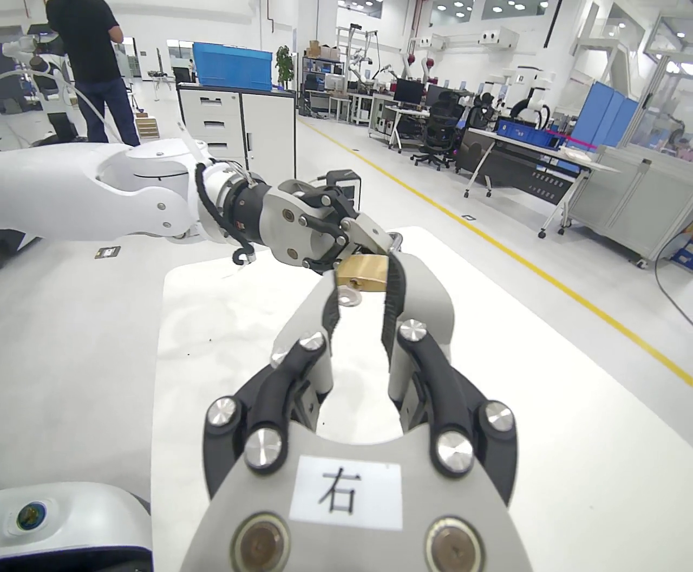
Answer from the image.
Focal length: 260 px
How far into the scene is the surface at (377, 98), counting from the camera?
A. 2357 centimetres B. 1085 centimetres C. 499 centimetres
C.

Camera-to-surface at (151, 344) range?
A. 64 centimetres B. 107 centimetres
B.

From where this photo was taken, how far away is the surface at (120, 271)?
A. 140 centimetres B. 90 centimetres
A.

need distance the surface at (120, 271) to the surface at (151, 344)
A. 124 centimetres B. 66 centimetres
B.

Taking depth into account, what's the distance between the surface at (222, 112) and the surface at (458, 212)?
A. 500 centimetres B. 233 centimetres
B.

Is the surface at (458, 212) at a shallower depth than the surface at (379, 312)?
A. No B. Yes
A.

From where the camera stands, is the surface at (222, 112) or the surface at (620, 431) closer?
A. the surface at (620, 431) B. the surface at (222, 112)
A.

